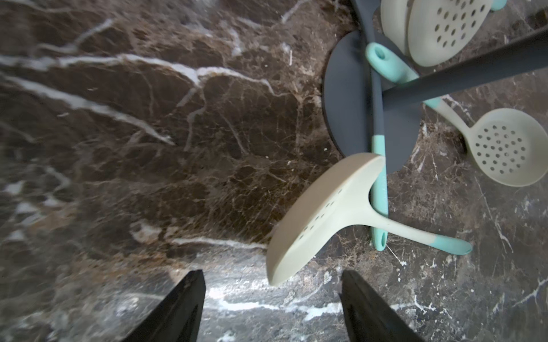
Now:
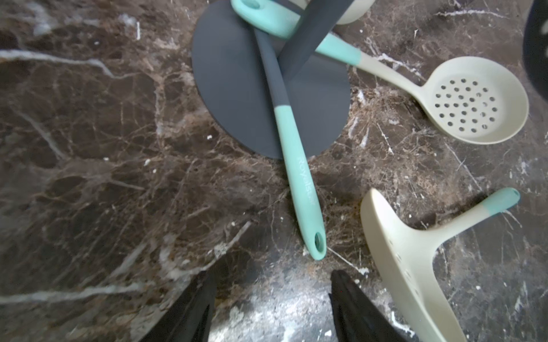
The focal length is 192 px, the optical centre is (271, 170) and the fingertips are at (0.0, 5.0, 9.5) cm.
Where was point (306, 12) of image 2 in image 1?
[424, 76]
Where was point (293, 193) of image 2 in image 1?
[375, 201]
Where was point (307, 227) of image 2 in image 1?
[380, 227]
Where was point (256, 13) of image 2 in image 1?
[382, 63]
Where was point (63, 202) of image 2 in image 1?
[243, 184]
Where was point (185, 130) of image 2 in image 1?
[312, 142]
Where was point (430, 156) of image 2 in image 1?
[462, 186]
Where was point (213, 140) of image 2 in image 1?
[327, 152]
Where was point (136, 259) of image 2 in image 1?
[278, 229]
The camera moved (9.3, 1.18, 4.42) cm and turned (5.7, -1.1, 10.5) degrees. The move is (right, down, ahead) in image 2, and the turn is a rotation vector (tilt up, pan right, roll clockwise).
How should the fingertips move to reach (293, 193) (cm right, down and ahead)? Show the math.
Match in image 1: (375, 201)
Lens distortion: small
Corrected for the turn = (375, 201) rotated by (-5.7, 1.1, -10.5) degrees = (387, 201)
Parallax in x = 387 - 293 = 94 px
Pixels from centre = 387 - 271 = 116 px
Depth = (focal length * move right - pixels from centre * move ahead) / parallax = (192 * 9.3 - 116 * 4.42) / 94 = (1785.6 - 512.72) / 94 = 1272.88 / 94 = 13.5 cm
Right of the camera = (x - centre x) * depth / focal length = (293 - 271) * 13.5 / 192 = 1.5 cm
Down from the camera = (y - centre y) * depth / focal length = (193 - 170) * 13.5 / 192 = 1.6 cm
Offset = (right, down, depth) - fingertips = (1.5, 1.6, 13.5) - (0.0, 5.0, 9.5) = (1.5, -3.4, 4.0) cm
If I closed now, would that point be between the fingertips? no
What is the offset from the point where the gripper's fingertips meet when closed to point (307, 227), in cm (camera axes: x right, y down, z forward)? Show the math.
Match in image 1: (380, 227)
Lens distortion: small
Corrected for the turn = (380, 227) rotated by (-5.7, 1.1, -10.5) degrees = (399, 227)
Parallax in x = 399 - 307 = 92 px
Pixels from centre = 399 - 271 = 128 px
Depth = (focal length * move right - pixels from centre * move ahead) / parallax = (192 * 9.3 - 128 * 4.42) / 92 = (1785.6 - 565.76) / 92 = 1219.84 / 92 = 13.3 cm
Right of the camera ≈ 2.5 cm
Down from the camera ≈ 3.7 cm
Offset = (right, down, depth) - fingertips = (2.5, 3.7, 13.3) - (0.0, 5.0, 9.5) = (2.5, -1.3, 3.8) cm
If I closed now, would that point be between the fingertips? no
